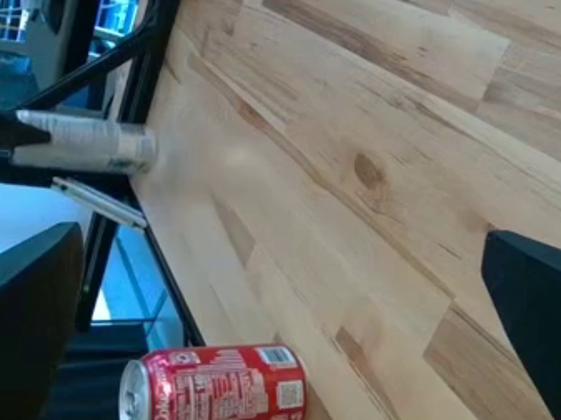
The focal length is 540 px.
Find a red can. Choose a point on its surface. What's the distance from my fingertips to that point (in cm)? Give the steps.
Where the fingertips would meet: at (295, 249), depth: about 10.9 cm
Red can: at (210, 399), depth: about 34.7 cm
Forward = object depth - fingertip depth = 34.7 - 10.9 = 23.8 cm
Right of the fingertips: about -3.1 cm
Down from the fingertips: about 13.7 cm
Total distance = sqrt(forward^2 + right^2 + down^2) = sqrt(23.8^2 + (-3.1)^2 + 13.7^2) = 27.6 cm
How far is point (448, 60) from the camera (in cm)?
31.7
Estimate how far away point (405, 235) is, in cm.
33.0
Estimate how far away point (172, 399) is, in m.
0.336
